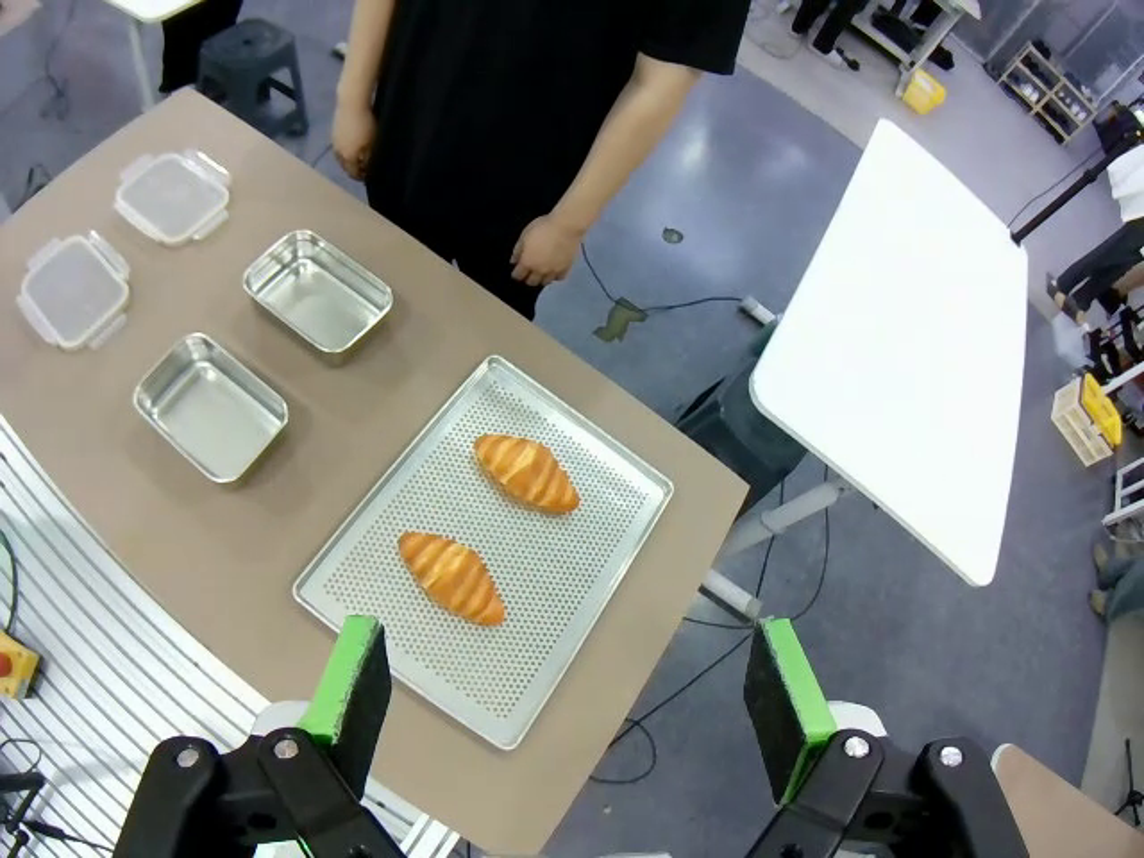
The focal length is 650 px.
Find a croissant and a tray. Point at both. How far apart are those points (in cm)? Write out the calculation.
Croissant: pixel (451, 572), depth ≈ 69.2 cm
Tray: pixel (558, 567), depth ≈ 77.9 cm
Difference across the image ≈ 11.6 cm
Depth difference = 77.9 − 69.2 = 8.7 cm
Straight-line distance = √(difference across the image² + depth difference²) = √(11.6² + 8.7²) = 14.5 cm
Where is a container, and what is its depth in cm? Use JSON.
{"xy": [304, 281], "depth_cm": 82.8}
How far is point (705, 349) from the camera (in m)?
2.135
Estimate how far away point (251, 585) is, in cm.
66.3
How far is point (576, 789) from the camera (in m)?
0.682
